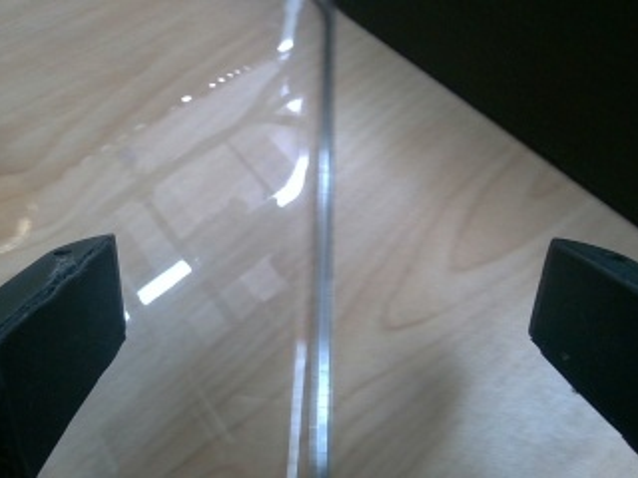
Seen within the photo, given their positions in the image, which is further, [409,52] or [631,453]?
[409,52]

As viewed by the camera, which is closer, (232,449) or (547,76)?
(232,449)

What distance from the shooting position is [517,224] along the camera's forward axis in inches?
5.52

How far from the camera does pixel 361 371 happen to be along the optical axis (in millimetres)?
118

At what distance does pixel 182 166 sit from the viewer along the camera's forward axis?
14.4 centimetres

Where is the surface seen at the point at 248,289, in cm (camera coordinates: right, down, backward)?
(-2.1, 1.5, -12.6)

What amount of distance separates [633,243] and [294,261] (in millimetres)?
104

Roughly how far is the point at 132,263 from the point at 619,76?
0.144 m

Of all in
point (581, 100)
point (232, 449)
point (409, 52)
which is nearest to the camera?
point (232, 449)

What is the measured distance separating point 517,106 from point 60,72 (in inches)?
6.58

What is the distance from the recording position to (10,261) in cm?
12.6

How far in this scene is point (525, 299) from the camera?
0.129m

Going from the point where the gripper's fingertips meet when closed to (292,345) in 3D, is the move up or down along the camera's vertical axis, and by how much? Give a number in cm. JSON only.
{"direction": "down", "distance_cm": 2.2}

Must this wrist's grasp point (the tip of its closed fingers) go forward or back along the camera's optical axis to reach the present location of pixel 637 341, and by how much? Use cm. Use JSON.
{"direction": "back", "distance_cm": 4.4}

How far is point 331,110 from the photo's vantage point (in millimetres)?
157

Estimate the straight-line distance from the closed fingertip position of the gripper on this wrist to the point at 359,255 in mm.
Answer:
22

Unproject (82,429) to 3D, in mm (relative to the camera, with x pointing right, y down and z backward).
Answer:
(-61, 49, -107)

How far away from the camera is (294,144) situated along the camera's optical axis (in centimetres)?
15.0

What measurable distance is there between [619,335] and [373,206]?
79 millimetres

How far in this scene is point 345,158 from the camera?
0.487 feet

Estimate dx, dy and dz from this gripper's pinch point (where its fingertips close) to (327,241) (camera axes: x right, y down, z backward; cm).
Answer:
(0.1, -0.7, -2.0)

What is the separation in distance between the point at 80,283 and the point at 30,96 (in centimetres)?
12.7

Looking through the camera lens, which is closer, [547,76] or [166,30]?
[547,76]

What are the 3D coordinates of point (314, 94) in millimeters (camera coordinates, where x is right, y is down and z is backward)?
(-2, -53, -160)

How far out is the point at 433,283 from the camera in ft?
0.427

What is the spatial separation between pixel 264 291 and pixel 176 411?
40mm

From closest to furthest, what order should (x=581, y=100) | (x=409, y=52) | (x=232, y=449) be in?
(x=232, y=449) → (x=581, y=100) → (x=409, y=52)
